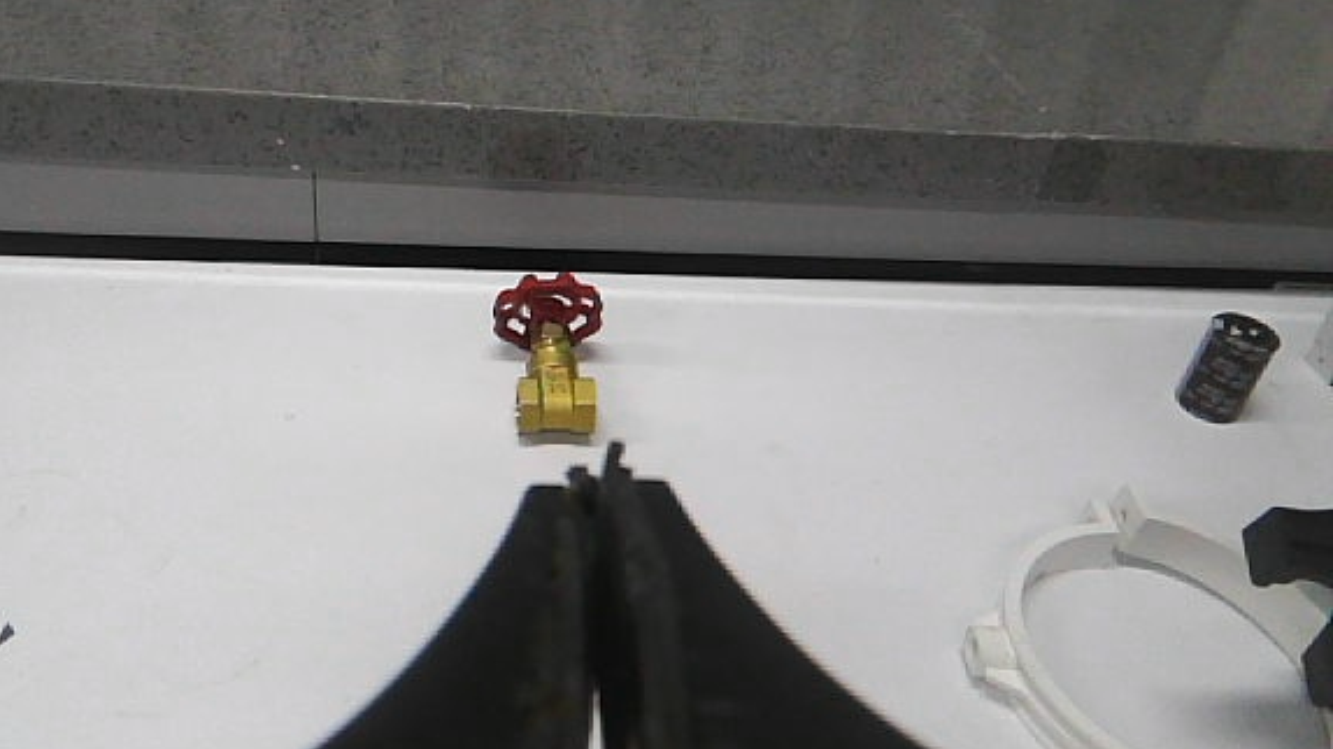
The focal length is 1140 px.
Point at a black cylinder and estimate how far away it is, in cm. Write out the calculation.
Pixel: (1236, 347)
Endpoints: (1203, 417), (1252, 319)
Apparent span = √((1252 - 1203)² + (417 - 319)²) = 110 px
Actual span ≈ 5.2 cm
Depth = focal length · actual span / apparent span = 1140 · 5.2 / 110 = 53.9 cm
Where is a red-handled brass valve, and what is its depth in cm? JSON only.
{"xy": [545, 317], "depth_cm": 53.0}
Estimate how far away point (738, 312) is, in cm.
59.7
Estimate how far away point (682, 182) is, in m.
0.58
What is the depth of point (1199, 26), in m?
0.75
